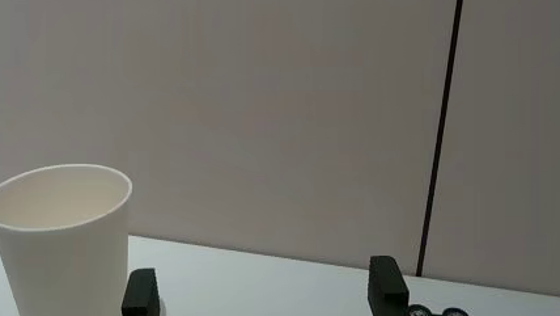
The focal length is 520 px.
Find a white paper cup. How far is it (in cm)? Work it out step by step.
Position in the image: (66, 279)
Opposite edges: (10, 283), (127, 241)
Size in pixels = √((127 - 10)² + (283 - 241)²) = 124 px
Physical size ≈ 7.2 cm
Distance from the camera = focal length × physical size / size in pixels = 520 × 7.2 / 124 = 30.2 cm
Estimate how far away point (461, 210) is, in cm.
40.9
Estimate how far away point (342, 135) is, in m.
0.412
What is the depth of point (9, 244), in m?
0.288
